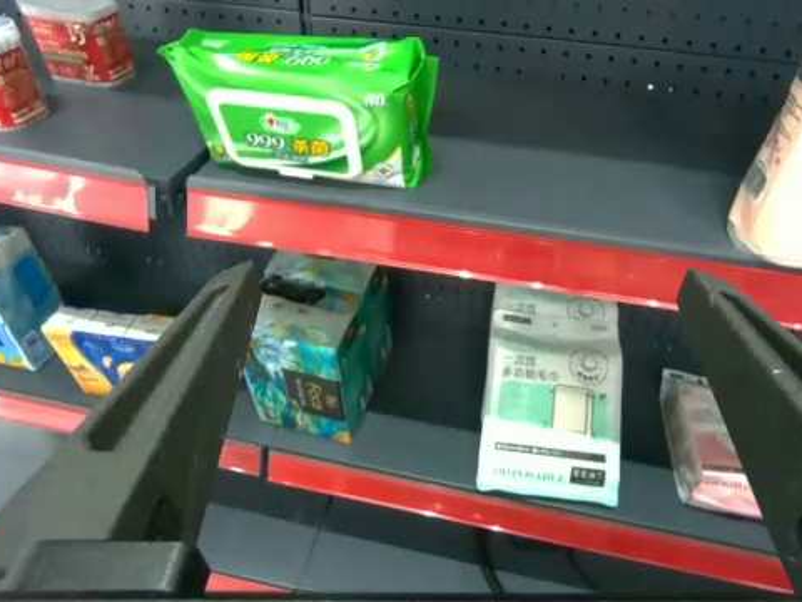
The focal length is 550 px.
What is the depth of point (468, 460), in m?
0.68
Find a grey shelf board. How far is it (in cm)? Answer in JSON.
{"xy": [119, 132], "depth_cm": 47.2}
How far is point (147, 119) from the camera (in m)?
0.49
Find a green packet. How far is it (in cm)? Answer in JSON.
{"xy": [311, 106], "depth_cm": 37.9}
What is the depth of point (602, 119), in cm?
55.4
